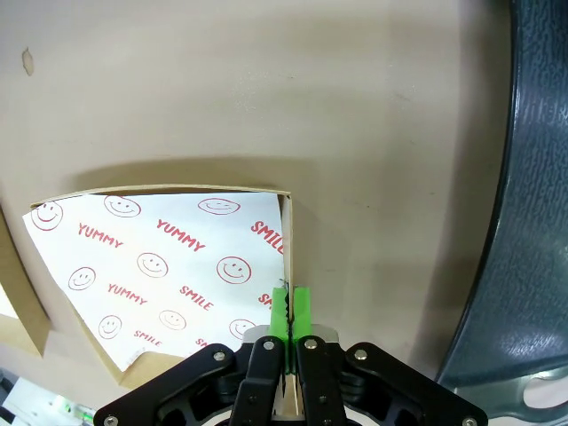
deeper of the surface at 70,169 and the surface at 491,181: the surface at 70,169
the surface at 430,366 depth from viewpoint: 18 cm
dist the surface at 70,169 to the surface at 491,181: 21 cm
